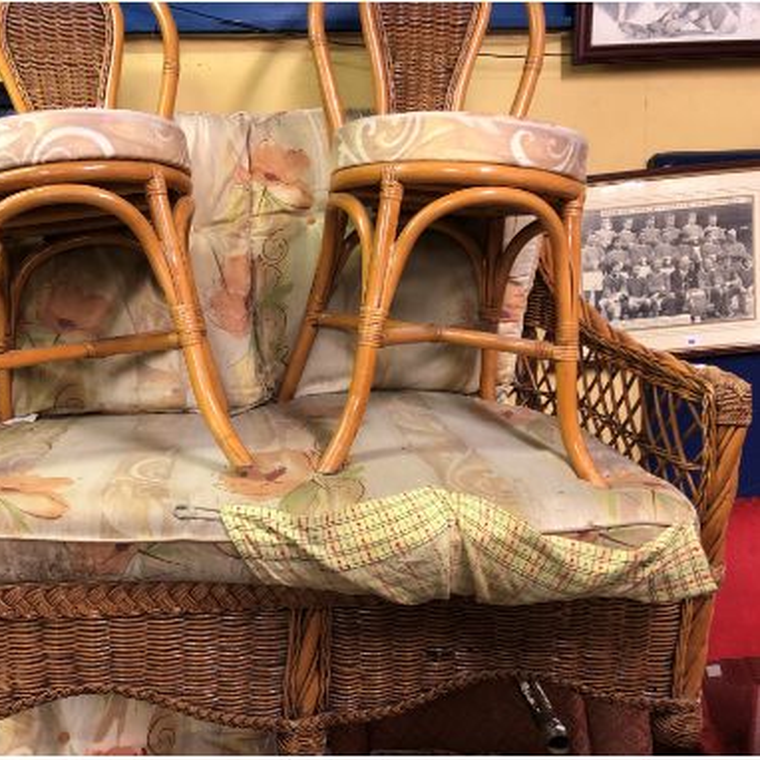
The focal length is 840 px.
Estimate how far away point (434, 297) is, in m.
1.307
